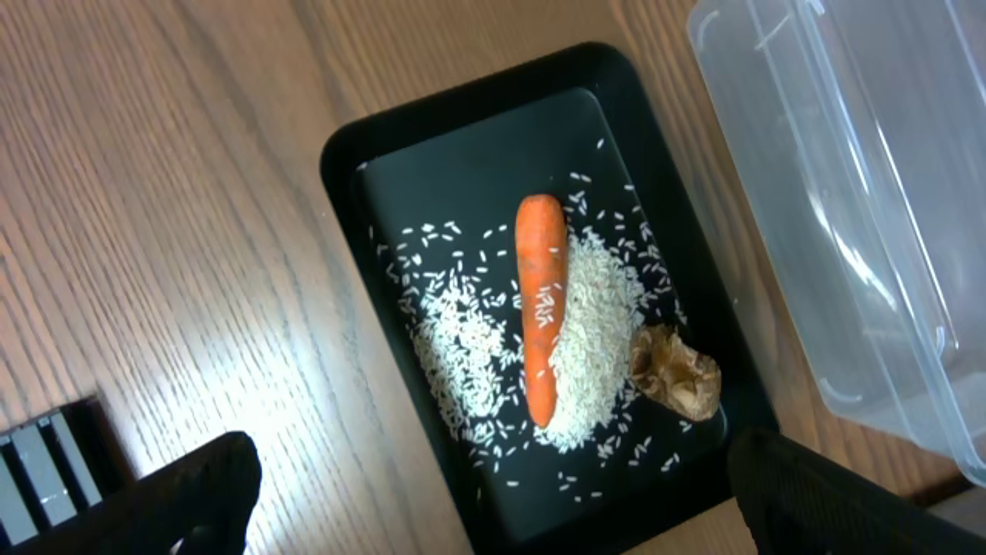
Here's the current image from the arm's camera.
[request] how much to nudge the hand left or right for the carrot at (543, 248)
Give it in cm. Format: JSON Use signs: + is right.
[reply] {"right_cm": 2.7}
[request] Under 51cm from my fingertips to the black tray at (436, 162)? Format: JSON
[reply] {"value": true}
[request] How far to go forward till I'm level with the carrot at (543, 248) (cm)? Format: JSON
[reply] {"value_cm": 19.7}
